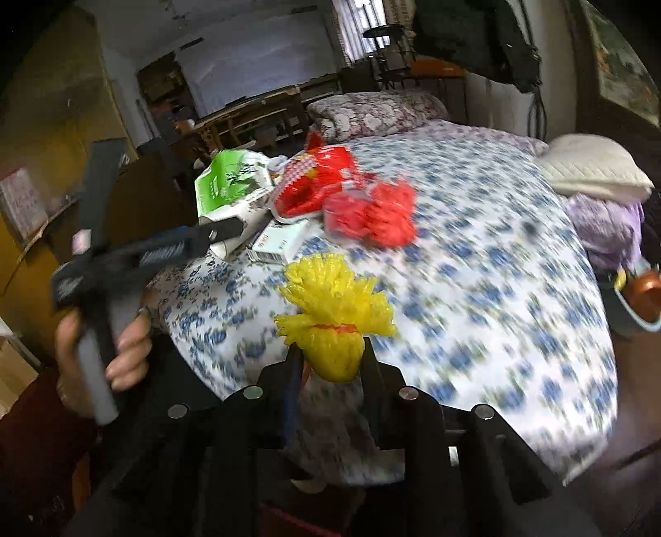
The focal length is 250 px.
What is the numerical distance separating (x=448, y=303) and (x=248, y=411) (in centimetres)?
14.0

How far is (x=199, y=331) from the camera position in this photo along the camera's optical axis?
20.1cm

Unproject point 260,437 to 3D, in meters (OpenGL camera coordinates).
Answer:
(-0.020, -0.044, -0.060)

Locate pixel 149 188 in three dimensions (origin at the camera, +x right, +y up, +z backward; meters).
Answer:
(-1.002, 0.516, -1.069)

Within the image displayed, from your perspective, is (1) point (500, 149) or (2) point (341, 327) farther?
(1) point (500, 149)

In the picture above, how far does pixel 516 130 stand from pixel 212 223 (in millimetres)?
1698

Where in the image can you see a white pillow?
(590, 169)

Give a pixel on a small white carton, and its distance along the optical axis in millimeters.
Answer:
(281, 244), 227 millimeters

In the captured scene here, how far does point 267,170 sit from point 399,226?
19.9 centimetres

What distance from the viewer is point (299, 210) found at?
22.9cm

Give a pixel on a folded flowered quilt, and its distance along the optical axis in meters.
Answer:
(372, 111), 1.161 meters

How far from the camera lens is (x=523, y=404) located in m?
0.10

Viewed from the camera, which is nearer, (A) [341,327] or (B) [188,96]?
(A) [341,327]

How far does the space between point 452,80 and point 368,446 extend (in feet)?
6.87

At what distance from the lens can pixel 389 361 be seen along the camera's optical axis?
0.463 feet

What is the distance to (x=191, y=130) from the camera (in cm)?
126.0

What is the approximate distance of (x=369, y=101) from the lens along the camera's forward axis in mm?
1215

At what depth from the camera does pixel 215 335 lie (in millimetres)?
192

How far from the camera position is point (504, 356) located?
12.0 cm

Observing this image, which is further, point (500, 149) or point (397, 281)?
point (500, 149)
